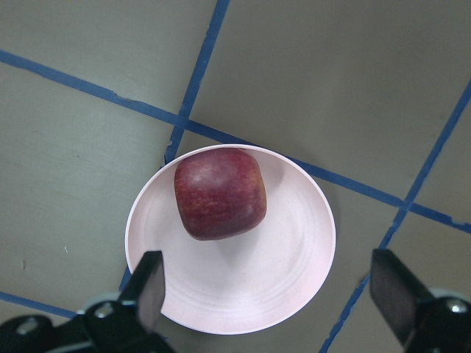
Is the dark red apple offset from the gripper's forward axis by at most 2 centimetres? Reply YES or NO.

NO.

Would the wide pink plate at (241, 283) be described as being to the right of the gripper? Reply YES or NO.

NO.

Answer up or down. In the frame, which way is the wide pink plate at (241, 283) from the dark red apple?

Down.

